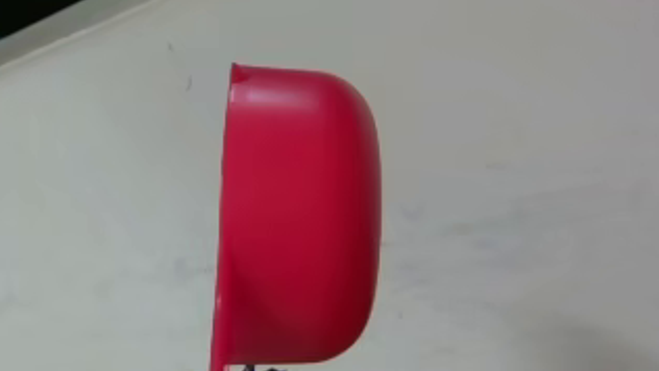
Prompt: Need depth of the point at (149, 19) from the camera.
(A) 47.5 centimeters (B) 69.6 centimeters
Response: A

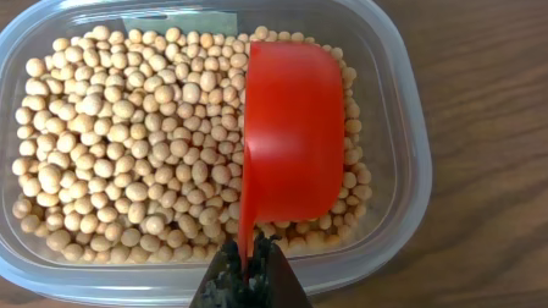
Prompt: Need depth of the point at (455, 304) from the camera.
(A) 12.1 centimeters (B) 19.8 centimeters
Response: B

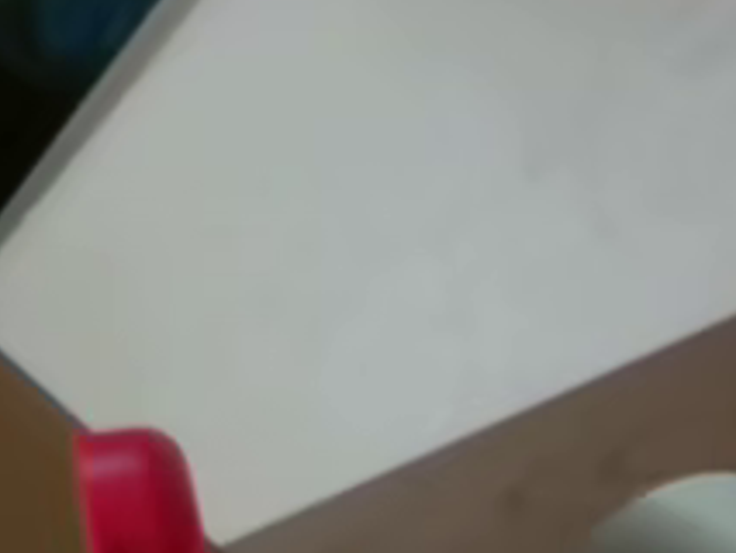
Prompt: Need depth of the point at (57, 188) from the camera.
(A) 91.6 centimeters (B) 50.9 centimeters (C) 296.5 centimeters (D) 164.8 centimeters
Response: A

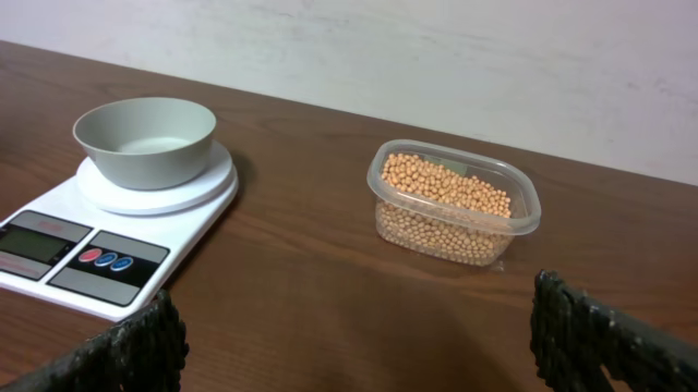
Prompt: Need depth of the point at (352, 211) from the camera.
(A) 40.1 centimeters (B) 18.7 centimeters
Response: A

